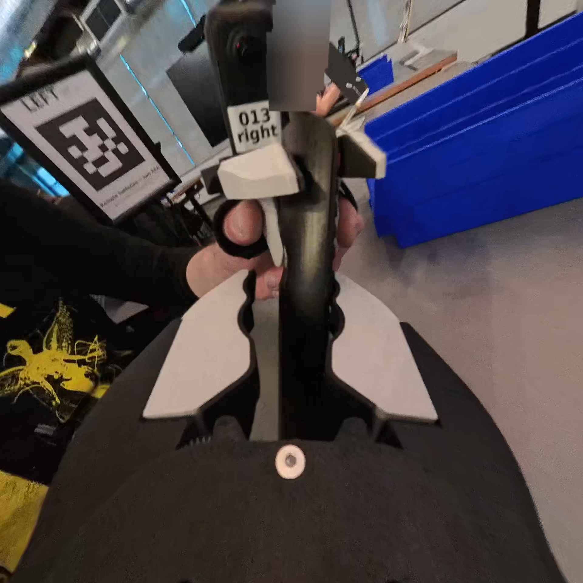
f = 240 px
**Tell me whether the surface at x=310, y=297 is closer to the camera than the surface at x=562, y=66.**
Yes

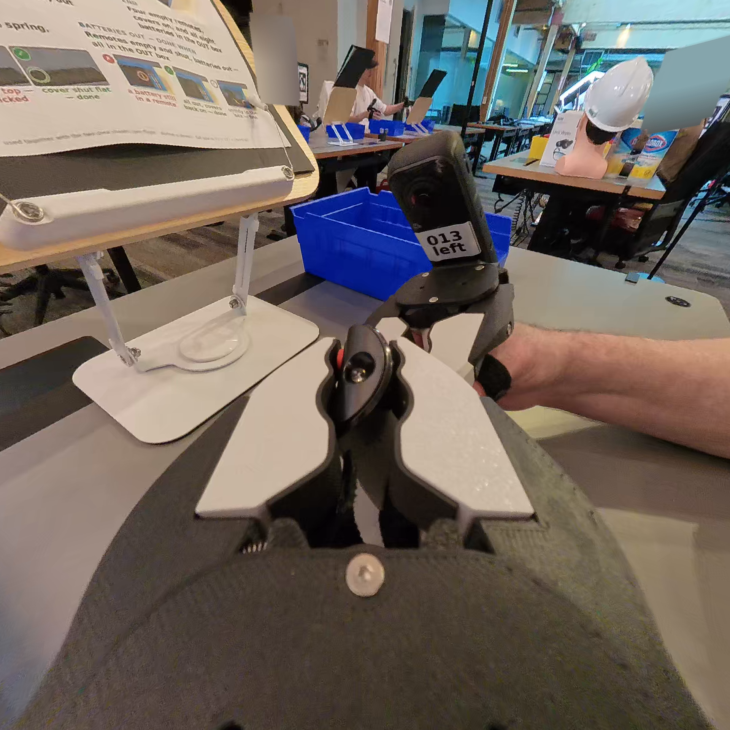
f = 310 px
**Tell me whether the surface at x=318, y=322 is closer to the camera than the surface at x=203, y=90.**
No

